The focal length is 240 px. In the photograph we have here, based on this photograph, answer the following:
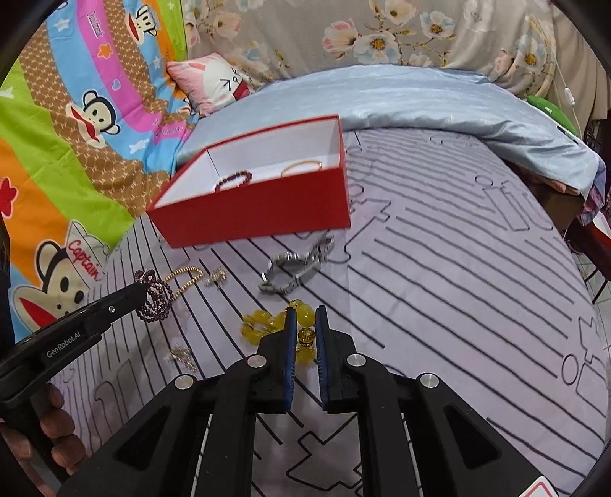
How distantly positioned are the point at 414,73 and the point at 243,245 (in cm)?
106.2

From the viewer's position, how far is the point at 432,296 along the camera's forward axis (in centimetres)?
15.9

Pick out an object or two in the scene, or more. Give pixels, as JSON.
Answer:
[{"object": "yellow bead bracelet", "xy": [304, 317]}]

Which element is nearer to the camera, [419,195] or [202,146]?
[419,195]

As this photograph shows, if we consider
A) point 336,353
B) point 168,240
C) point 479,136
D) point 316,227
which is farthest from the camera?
point 479,136

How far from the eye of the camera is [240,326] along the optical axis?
0.597ft

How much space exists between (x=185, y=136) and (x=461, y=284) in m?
0.739

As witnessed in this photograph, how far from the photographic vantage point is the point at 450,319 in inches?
5.62

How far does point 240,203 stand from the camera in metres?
0.213

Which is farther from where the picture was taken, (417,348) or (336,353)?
(417,348)

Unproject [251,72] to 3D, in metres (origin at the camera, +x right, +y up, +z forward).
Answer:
(-0.285, 0.959, 0.927)

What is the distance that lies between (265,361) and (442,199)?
0.243 meters

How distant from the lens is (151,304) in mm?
169

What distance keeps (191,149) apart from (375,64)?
974 mm

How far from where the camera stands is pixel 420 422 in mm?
50

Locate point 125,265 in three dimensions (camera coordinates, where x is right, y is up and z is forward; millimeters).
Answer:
(-275, -13, 283)

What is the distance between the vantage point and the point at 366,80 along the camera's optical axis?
2.234 ft

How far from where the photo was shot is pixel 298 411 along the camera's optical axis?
0.128m
